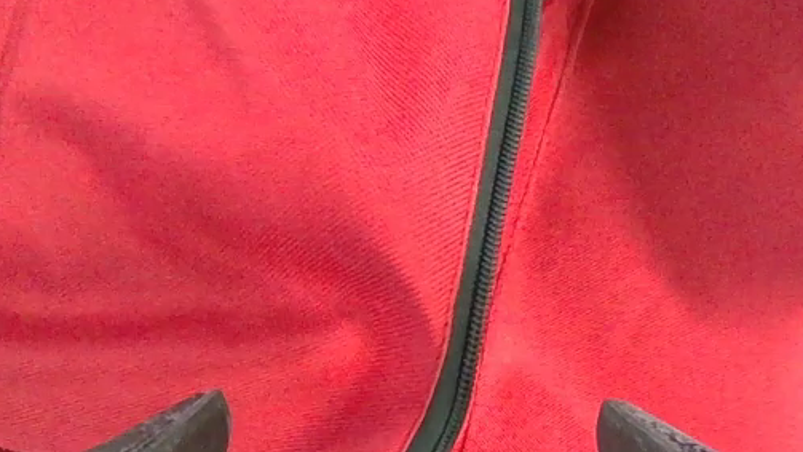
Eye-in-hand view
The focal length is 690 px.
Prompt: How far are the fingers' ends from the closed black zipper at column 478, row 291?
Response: Roughly 0.033 meters.

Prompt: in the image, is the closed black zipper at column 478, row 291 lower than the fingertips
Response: No.

